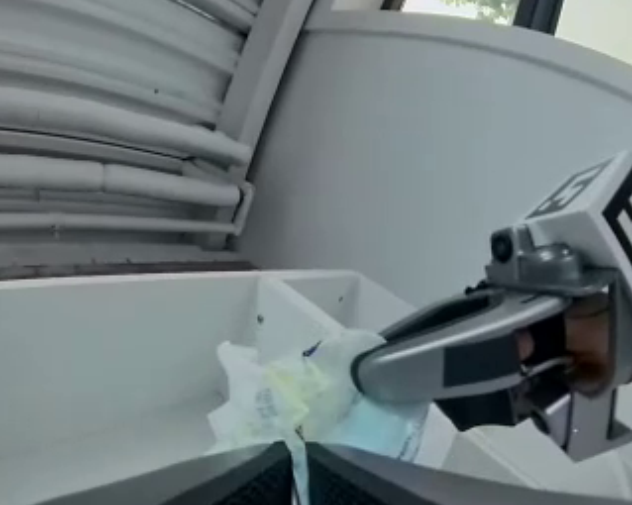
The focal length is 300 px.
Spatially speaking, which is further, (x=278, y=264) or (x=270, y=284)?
(x=278, y=264)

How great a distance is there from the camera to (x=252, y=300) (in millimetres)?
433

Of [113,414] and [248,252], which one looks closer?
[113,414]

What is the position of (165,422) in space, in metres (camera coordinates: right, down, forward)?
(-0.227, 0.254, 0.373)

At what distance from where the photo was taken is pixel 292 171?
122.0 cm

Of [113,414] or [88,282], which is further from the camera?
[113,414]

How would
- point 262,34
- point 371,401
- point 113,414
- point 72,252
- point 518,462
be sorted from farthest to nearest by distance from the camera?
point 262,34 > point 72,252 > point 113,414 > point 518,462 > point 371,401

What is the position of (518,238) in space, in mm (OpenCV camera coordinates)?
(121, -11, 165)

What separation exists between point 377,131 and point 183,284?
35.16 inches

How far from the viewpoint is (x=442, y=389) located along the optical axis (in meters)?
0.122

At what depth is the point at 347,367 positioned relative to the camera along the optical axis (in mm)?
148

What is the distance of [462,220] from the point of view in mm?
839

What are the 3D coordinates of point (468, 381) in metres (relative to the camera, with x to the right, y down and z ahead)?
(0.070, 0.056, 0.119)

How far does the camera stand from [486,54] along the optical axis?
0.800 meters

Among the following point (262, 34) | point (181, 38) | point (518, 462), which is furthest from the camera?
point (262, 34)

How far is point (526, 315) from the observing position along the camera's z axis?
11.9 centimetres

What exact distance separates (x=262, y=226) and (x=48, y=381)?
1.109 m

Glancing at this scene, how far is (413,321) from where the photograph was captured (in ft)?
0.597

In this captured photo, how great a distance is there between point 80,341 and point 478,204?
0.933 metres

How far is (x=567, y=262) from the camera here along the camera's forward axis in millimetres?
126

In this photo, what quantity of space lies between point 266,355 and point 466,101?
0.913 meters

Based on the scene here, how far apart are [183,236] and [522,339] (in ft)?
4.314

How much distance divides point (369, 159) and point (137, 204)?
2.590ft
